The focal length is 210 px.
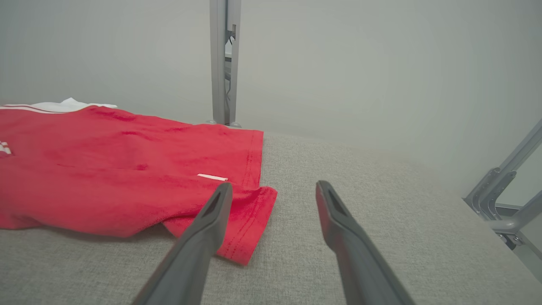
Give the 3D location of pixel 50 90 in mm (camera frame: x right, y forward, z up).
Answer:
(-669, 600, 238)

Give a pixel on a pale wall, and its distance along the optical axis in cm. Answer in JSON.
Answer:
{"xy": [360, 63], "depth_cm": 54.8}

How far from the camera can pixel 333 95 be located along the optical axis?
1.951 feet

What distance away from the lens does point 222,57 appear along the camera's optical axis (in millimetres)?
558

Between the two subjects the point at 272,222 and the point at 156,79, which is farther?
the point at 156,79

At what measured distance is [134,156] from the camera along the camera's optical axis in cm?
22.6

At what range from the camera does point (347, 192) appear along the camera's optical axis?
0.250 metres

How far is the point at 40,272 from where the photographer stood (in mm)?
129

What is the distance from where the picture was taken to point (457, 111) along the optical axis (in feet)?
1.967

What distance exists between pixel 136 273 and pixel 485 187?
1.058 m

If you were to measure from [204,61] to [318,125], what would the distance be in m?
0.371

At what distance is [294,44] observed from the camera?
53.4 centimetres

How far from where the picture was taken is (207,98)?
61.1 cm

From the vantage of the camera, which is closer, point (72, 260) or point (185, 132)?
point (72, 260)

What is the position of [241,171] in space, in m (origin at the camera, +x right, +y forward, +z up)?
(-0.035, 0.242, -0.004)

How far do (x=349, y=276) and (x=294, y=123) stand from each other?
0.607m

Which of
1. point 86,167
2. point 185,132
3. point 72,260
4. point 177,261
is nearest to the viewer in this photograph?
point 177,261

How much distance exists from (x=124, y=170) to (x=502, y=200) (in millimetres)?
1164

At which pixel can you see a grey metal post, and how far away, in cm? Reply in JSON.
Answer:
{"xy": [219, 63], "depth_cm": 56.5}
